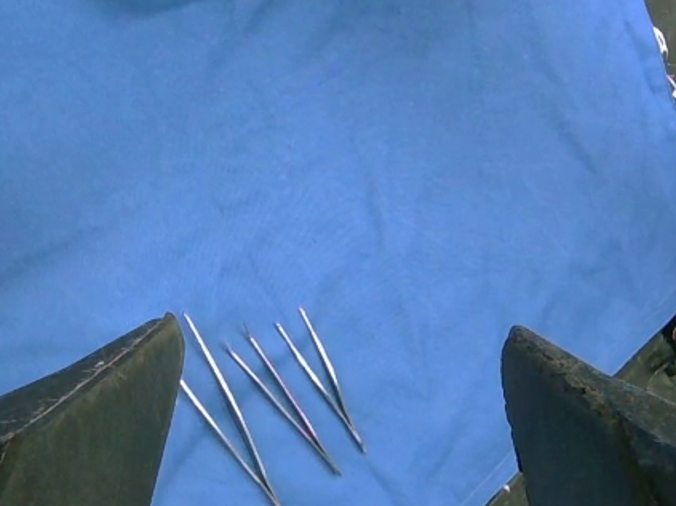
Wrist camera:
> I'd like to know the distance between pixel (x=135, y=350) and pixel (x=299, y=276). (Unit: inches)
9.2
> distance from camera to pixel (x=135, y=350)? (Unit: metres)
0.120
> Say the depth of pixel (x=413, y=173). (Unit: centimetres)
38.5
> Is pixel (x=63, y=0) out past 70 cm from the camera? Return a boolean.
False
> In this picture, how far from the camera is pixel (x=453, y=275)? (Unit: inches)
15.9
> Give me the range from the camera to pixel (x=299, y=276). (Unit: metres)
0.352
